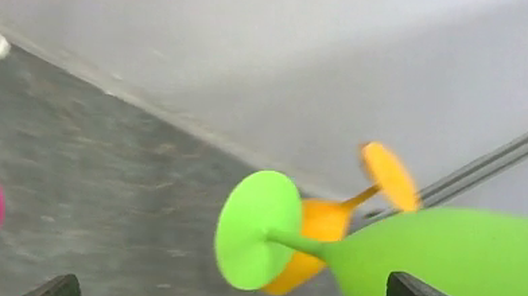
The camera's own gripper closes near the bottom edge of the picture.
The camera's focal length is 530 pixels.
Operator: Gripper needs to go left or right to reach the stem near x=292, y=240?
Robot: Right.
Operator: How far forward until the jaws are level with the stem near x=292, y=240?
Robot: 10.6 centimeters.
